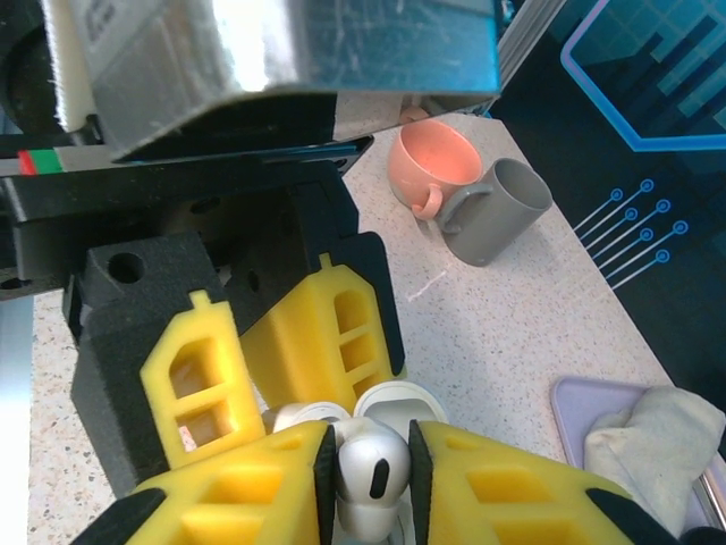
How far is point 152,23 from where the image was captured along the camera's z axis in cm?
3.9

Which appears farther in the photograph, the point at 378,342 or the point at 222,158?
the point at 378,342

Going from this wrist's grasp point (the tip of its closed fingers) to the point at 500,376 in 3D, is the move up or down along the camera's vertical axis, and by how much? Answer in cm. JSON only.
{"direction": "down", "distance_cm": 7.3}

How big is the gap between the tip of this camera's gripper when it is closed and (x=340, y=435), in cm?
0.9

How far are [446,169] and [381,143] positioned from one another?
0.110 meters

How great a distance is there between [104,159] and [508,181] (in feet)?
1.667

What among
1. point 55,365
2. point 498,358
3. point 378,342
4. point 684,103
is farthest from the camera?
point 684,103

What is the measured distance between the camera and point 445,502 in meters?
0.060

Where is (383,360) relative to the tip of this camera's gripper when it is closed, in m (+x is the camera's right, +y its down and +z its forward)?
(0.004, -0.013, 0.023)

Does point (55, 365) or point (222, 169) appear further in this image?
point (55, 365)

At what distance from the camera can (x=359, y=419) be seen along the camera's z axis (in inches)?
3.57

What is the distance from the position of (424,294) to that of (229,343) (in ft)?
1.404

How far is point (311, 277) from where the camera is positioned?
0.103 metres

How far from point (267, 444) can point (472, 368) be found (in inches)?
16.62

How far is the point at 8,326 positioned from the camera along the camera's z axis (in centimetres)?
32.8

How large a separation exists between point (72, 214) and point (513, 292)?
0.550 metres

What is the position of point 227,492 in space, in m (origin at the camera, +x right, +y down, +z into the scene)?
(-0.022, 0.034, 0.070)

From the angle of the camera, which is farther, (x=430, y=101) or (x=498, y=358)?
(x=498, y=358)

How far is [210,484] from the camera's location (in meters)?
0.066

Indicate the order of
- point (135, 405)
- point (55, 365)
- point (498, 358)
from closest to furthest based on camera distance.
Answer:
point (135, 405)
point (55, 365)
point (498, 358)

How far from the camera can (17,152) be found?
0.251 feet

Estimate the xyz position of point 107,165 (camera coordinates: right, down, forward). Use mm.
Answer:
(-46, -20, 79)

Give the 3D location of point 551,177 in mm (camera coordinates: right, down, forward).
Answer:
(316, -168, 747)

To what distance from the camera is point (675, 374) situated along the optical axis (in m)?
0.593

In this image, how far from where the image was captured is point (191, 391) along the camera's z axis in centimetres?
8.9

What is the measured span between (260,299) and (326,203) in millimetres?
34

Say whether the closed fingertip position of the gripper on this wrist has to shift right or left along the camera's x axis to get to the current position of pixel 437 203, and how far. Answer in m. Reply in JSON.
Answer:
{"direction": "right", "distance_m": 0.080}
